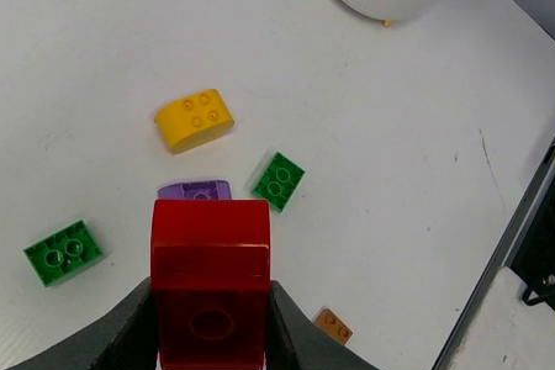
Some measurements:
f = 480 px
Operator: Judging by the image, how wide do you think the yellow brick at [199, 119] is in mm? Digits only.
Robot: 42
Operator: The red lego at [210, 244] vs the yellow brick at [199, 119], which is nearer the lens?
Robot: red lego
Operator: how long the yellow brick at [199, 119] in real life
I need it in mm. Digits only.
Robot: 59
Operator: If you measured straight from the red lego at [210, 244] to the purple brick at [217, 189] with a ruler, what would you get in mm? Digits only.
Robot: 283
